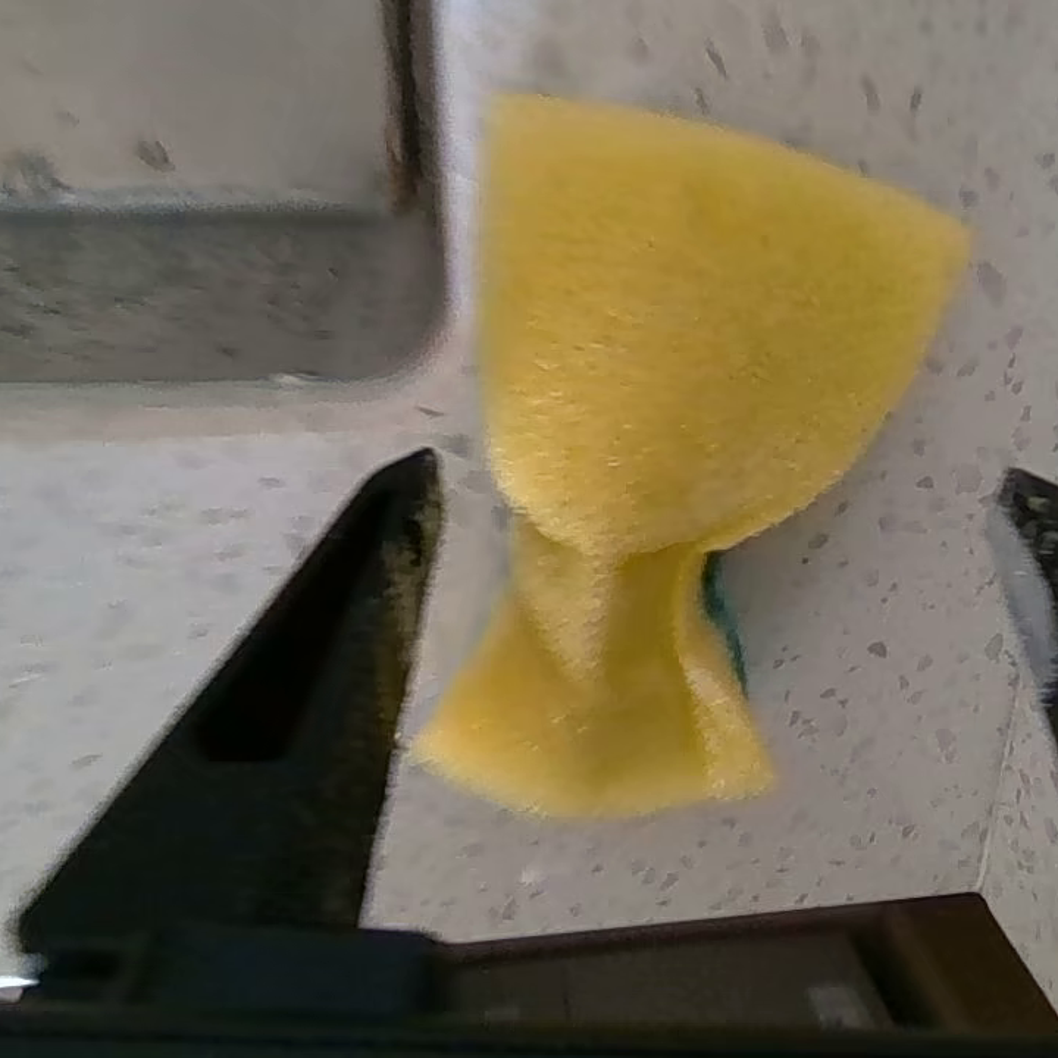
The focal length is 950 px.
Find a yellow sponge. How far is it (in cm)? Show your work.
Location: (661, 443)
Edges: (653, 811), (734, 131)
Size in the image = √((734 − 653)² + (811 − 131)²) = 685 px
Real size ≈ 10.6 cm
Depth = focal length × real size / size in the image = 950 × 10.6 / 685 = 14.7 cm
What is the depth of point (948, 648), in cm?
18.3
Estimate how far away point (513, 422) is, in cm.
13.7
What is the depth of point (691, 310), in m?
0.135
